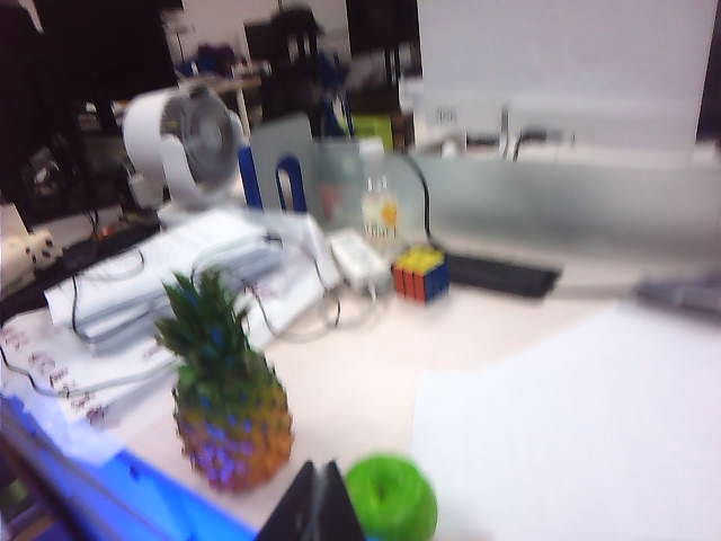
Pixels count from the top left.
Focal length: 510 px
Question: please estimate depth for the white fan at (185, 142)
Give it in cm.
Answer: 99.8 cm from the camera.

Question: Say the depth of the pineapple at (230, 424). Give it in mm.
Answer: I'd estimate 440 mm.

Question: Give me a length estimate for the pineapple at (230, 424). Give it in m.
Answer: 0.207 m.

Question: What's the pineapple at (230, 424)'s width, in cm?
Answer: 8.7 cm wide.

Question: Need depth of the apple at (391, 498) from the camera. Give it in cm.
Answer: About 37.5 cm.

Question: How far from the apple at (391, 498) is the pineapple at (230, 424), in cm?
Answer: About 15.4 cm, straight-line.

